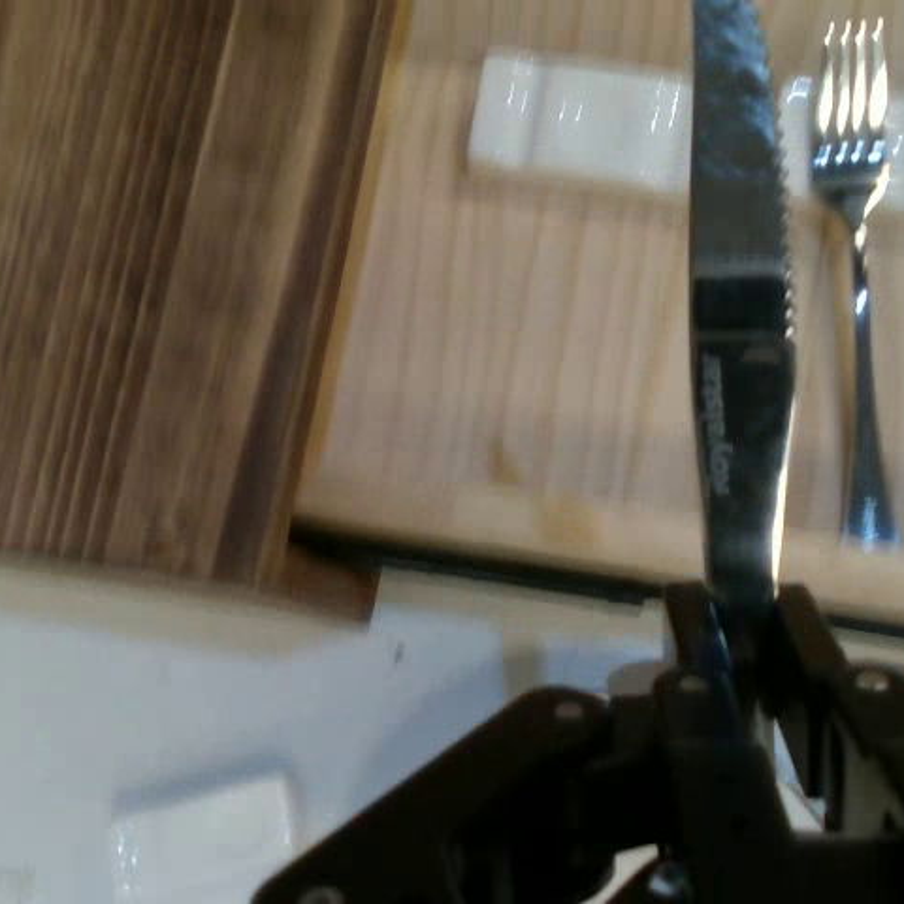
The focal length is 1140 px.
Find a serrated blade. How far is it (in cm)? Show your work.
Location: (744, 356)
Opposite edges: (692, 303), (790, 303)
Span in pixels = 790 - 692 = 98 px
Actual span ≈ 1.3 cm
Depth = focal length × actual span / span in pixels = 1140 × 1.3 / 98 = 15.1 cm
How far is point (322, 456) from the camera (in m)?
0.458
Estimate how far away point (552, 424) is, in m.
0.452
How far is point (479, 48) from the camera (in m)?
0.486
